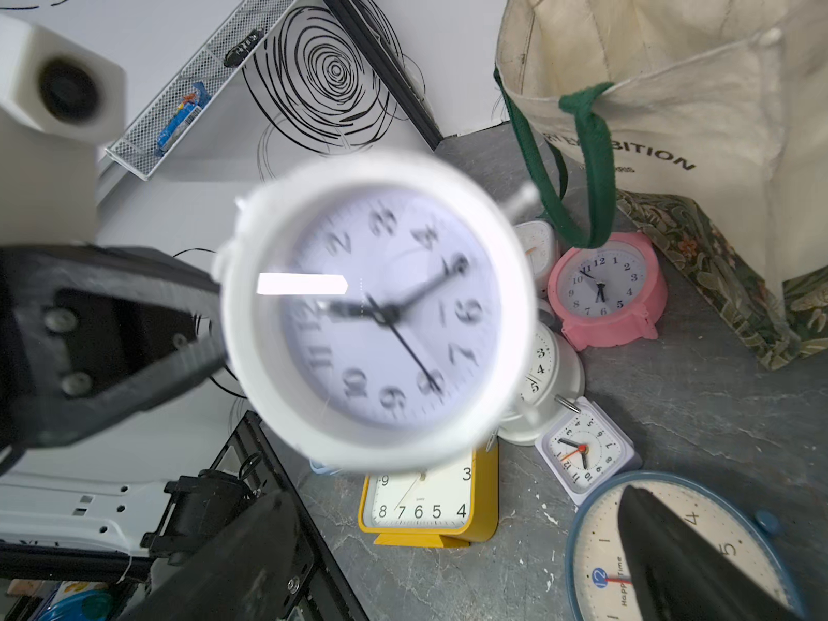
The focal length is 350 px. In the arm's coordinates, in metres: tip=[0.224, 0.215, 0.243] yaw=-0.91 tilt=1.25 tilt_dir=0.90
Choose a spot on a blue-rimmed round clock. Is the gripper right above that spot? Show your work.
Blue-rimmed round clock: at (599, 587)
Going straight down, the gripper lands at: (650, 585)
Gap right in the picture ≈ -0.026 m
Gap up in the picture ≈ -0.003 m
Picture right, in the arm's axes = (cos(yaw), sin(yaw)) = (cos(-0.91), sin(-0.91)) = (0.614, -0.790)
Picture up, in the arm's axes = (-sin(yaw), cos(yaw)) = (0.790, 0.614)
Move = gap right × picture right + gap up × picture up = -0.026 × (0.614, -0.790) + (-0.003) × (0.790, 0.614) = (-0.018, 0.019) m
New position = tip + move = (0.224, 0.215) + (-0.018, 0.019) = (0.206, 0.234) m
Distance to move = √((-0.018)² + 0.019²) = 0.026 m
Lined up (within 0.02 m)? 0.026 ≥ 0.02, so no
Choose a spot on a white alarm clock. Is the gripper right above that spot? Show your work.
White alarm clock: at (586, 449)
Going straight down, the gripper lands at: (650, 585)
Gap right in the picture ≈ -0.016 m
Gap up in the picture ≈ 0.081 m
Picture right, in the arm's axes = (cos(yaw), sin(yaw)) = (cos(-0.91), sin(-0.91)) = (0.614, -0.790)
Picture up, in the arm's axes = (-sin(yaw), cos(yaw)) = (0.790, 0.614)
Move = gap right × picture right + gap up × picture up = -0.016 × (0.614, -0.790) + 0.081 × (0.790, 0.614) = (0.054, 0.062) m
New position = tip + move = (0.224, 0.215) + (0.054, 0.062) = (0.278, 0.277) m
Distance to move = √(0.054² + 0.062²) = 0.082 m
Lined up (within 0.02 m)? 0.082 ≥ 0.02, so no
